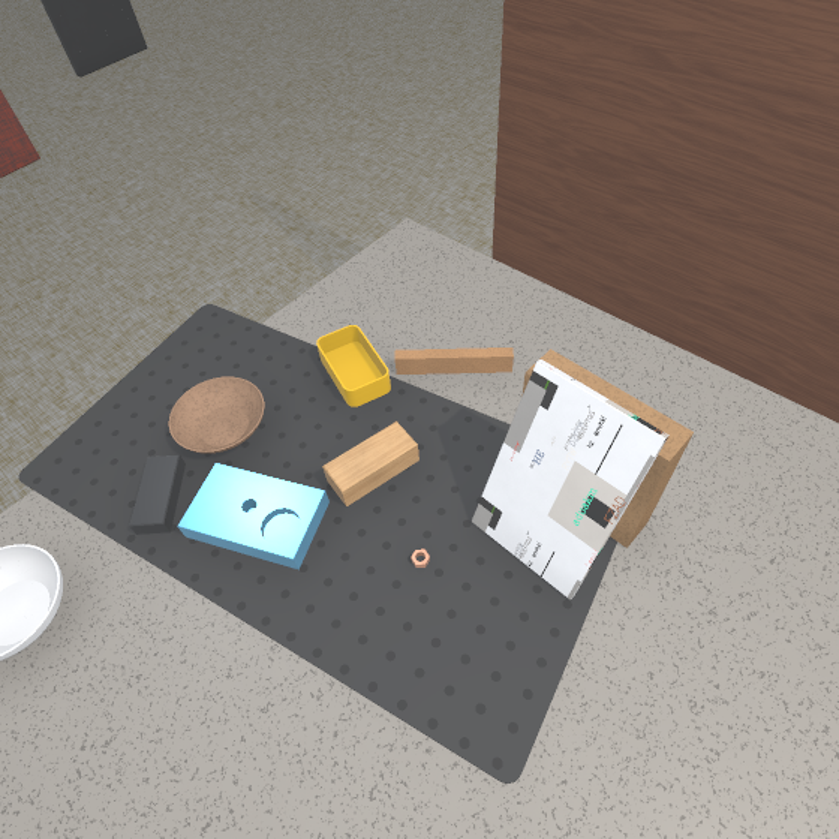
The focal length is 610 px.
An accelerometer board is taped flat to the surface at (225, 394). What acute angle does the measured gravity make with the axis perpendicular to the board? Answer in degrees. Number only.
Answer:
41
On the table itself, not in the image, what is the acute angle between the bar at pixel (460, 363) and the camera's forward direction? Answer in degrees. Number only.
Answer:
84
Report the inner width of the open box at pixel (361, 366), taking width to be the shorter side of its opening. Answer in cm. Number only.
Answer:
4.3
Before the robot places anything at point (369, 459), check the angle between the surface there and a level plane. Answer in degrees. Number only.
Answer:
0
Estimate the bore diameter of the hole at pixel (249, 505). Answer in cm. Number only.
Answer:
1.3
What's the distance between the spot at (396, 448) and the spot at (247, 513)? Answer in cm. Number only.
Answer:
13.4
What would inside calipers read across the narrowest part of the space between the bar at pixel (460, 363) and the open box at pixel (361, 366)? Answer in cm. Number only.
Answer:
1.2
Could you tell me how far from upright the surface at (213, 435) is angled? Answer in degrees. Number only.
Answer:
90
